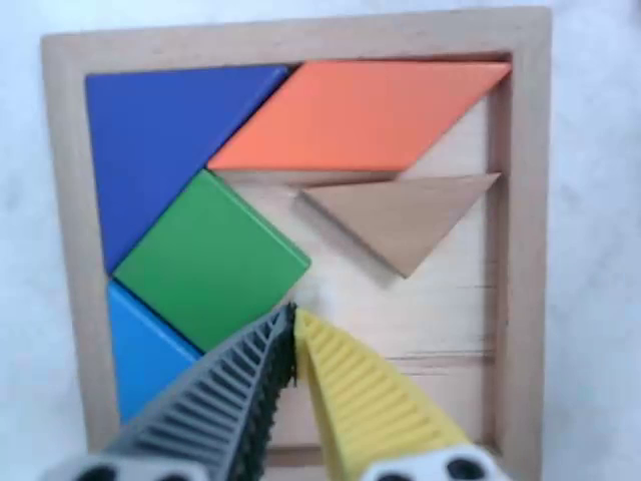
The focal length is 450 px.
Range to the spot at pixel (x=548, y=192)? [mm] It's about 117 millimetres away.
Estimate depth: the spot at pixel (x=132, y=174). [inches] Depth: 4.3 inches.
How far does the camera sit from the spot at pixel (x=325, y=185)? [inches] About 4.5 inches.
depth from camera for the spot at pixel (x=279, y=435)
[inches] 4.9 inches, roughly.
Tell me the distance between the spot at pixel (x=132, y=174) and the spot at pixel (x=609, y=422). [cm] Roughly 14.2 centimetres in a straight line.
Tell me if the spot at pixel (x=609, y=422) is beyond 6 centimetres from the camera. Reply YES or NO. YES.
